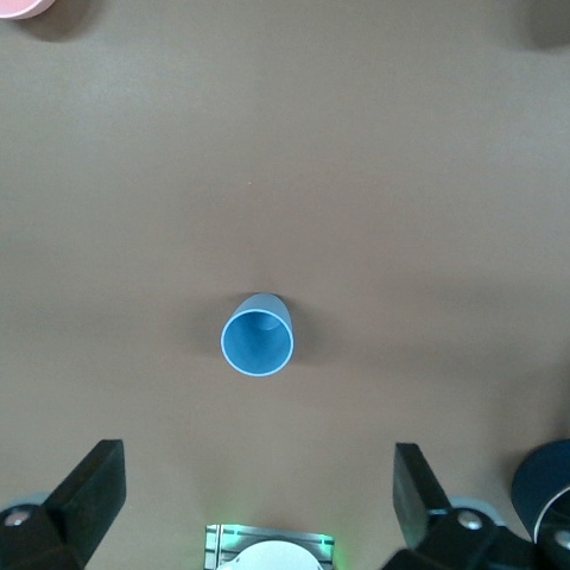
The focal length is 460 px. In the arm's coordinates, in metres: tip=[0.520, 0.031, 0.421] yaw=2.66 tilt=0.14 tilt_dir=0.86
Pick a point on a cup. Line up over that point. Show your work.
Cup: pixel (258, 335)
Where the gripper would land: (292, 251)
Error right in the image ≈ -0.043 m
Error up in the image ≈ -0.104 m
Image right, in the arm's axes = (cos(yaw), sin(yaw)) = (cos(2.66), sin(2.66)) = (-0.886, 0.463)
Image up, in the arm's axes = (-sin(yaw), cos(yaw)) = (-0.463, -0.886)
Move = error right * image right + error up * image up = -0.043 * (-0.886, 0.463) + (-0.104) * (-0.463, -0.886) = (0.086, 0.072) m
New position = tip + move = (0.520, 0.031) + (0.086, 0.072) = (0.606, 0.103) m
Distance to move = sqrt(0.086^2 + 0.072^2) = 0.112 m
Lined up before the move (within 0.02 m)? 0.112 >= 0.02, so no
